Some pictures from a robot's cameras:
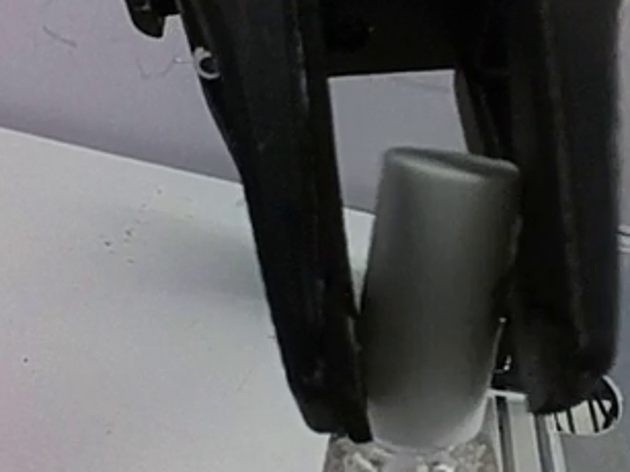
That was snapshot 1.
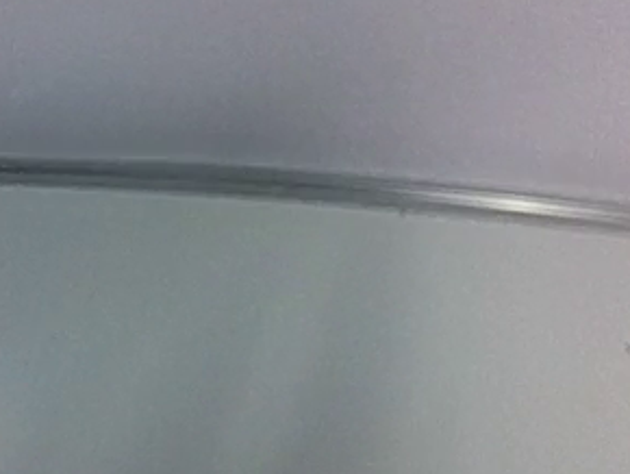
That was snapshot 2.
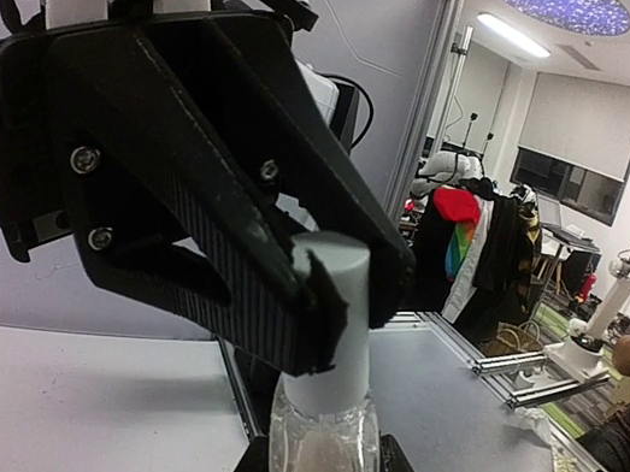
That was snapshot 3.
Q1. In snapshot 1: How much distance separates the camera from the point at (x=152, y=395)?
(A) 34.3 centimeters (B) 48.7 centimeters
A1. (B) 48.7 centimeters

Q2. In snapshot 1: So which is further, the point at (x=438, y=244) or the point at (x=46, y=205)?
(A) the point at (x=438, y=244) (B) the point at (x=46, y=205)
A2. (B) the point at (x=46, y=205)

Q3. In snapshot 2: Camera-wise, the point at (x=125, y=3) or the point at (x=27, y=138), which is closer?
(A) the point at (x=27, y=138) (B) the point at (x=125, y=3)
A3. (B) the point at (x=125, y=3)

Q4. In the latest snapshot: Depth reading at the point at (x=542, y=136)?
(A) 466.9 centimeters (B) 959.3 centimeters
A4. (A) 466.9 centimeters

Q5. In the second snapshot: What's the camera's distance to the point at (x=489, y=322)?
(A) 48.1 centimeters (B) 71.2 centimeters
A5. (A) 48.1 centimeters

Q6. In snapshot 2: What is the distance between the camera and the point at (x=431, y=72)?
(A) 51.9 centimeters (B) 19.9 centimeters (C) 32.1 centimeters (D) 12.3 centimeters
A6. (A) 51.9 centimeters

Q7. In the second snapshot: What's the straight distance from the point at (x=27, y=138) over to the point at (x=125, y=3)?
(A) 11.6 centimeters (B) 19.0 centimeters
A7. (B) 19.0 centimeters

